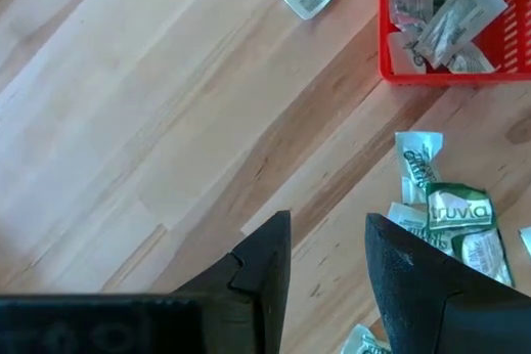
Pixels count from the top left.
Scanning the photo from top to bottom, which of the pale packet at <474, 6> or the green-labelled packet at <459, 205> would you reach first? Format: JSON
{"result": "the pale packet"}

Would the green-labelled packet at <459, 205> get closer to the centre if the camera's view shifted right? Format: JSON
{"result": "yes"}

